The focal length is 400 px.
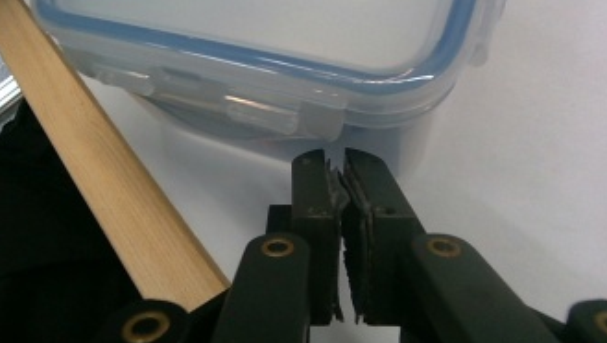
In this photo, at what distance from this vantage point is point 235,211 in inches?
6.07

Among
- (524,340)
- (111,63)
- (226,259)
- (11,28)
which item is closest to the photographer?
(524,340)

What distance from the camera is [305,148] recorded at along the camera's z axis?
0.518 feet

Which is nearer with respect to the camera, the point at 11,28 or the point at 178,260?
the point at 178,260

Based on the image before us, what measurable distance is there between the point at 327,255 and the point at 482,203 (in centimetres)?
8.2

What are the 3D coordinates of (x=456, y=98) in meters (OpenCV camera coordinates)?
(0.059, -0.028, 0.155)

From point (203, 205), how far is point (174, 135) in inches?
1.45

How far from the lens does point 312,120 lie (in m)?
0.10

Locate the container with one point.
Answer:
(279,23)

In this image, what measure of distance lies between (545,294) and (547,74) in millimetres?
82

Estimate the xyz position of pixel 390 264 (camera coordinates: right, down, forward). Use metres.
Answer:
(0.016, 0.018, 0.076)

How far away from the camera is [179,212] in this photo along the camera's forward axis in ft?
0.52

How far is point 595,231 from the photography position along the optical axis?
0.13 m

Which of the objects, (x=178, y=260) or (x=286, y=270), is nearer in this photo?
(x=286, y=270)

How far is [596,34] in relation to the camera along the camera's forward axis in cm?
15.5

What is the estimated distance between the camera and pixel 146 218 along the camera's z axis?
6.32 inches

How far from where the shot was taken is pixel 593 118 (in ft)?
0.47

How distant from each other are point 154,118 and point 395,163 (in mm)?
107
